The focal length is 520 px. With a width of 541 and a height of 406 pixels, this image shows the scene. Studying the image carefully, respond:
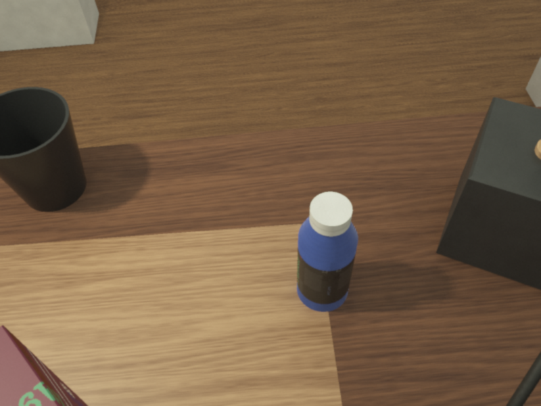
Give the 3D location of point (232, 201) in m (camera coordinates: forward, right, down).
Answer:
(0.527, -0.039, -0.002)

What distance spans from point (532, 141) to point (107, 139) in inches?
47.97

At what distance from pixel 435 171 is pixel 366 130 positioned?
89 millimetres

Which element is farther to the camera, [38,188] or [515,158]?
[38,188]

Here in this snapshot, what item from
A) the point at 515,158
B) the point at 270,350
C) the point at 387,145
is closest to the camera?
the point at 515,158

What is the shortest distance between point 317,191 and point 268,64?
115.5 cm

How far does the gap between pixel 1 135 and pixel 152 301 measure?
22.1 cm

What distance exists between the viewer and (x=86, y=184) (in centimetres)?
54.5

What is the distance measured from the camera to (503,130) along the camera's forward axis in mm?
422

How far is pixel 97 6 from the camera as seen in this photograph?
1.824 metres

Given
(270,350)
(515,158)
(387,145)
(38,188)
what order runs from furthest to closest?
1. (387,145)
2. (38,188)
3. (270,350)
4. (515,158)

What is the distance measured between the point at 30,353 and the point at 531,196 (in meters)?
0.351

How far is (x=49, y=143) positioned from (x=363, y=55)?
52.44 inches

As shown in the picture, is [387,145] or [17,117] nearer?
[17,117]

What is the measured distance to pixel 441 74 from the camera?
1.561m

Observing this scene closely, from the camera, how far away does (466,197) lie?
412 millimetres

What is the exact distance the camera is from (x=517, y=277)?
0.458 metres

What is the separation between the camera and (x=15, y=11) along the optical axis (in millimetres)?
1577

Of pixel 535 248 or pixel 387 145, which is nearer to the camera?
pixel 535 248

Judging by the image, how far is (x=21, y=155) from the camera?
17.40 inches

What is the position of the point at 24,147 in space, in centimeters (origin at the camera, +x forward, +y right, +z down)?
(53.0, -24.9, -5.6)

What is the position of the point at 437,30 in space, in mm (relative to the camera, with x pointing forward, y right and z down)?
(1690, 542, -559)

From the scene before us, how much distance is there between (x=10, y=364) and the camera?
10.27 inches
